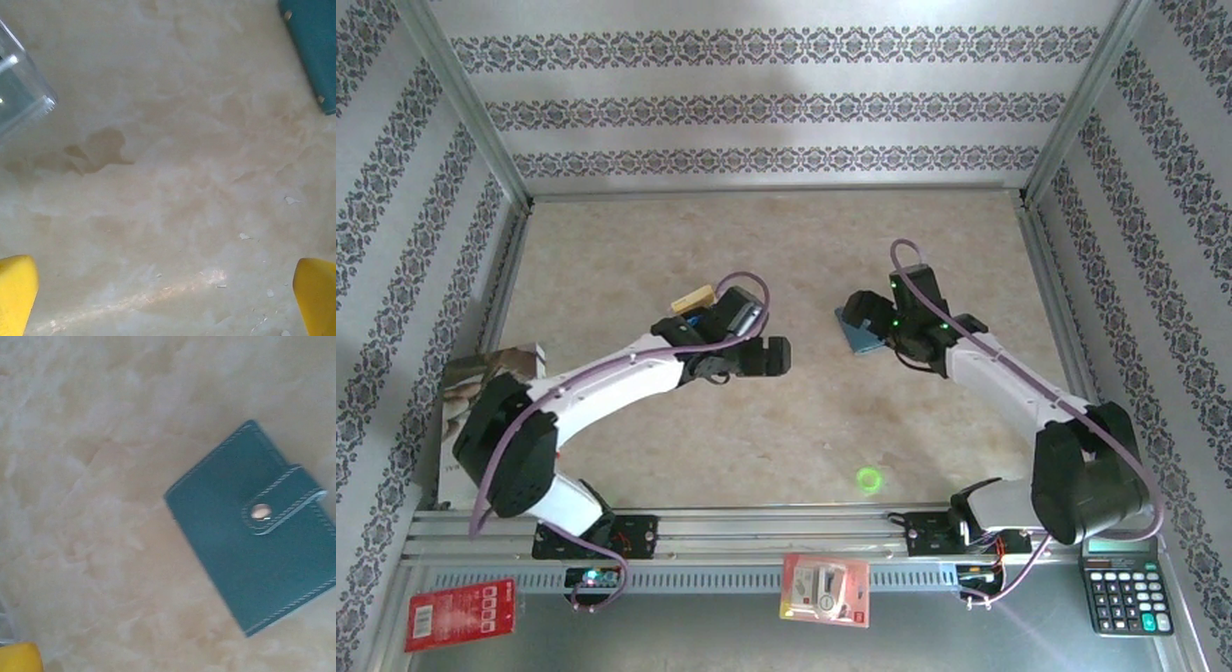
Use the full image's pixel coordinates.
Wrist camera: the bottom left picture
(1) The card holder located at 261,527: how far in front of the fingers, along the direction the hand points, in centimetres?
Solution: Approximately 9.1 centimetres.
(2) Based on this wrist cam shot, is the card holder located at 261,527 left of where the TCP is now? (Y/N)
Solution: N.
